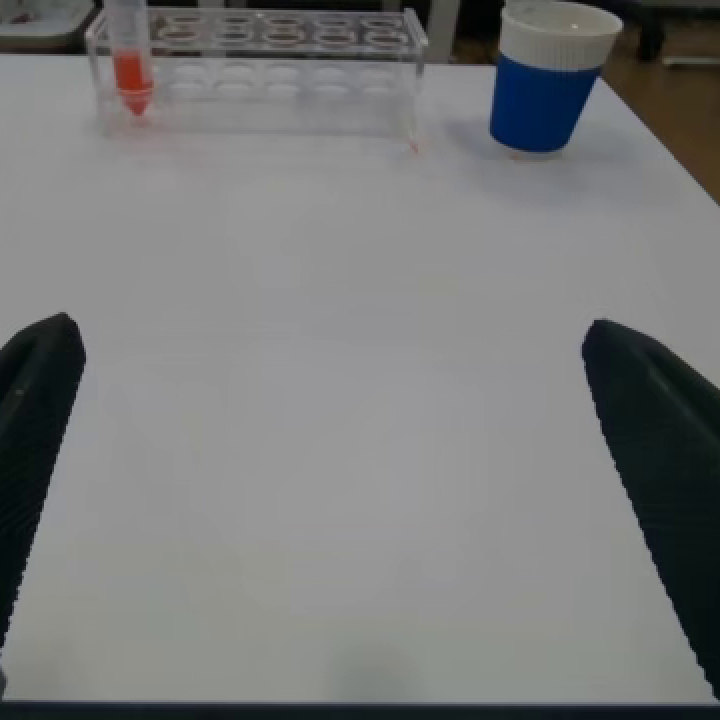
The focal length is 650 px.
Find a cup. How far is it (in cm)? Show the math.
Position in the image: (559, 37)
Endpoints: (496, 72), (595, 82)
Size in the image = √((595 − 496)² + (82 − 72)²) = 100 px
Physical size ≈ 6.6 cm
Distance from the camera = focal length × physical size ÷ size in the image = 650 × 6.6 ÷ 100 = 42.9 cm
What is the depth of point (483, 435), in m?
0.291
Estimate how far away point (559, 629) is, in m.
0.229
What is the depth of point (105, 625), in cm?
22.7
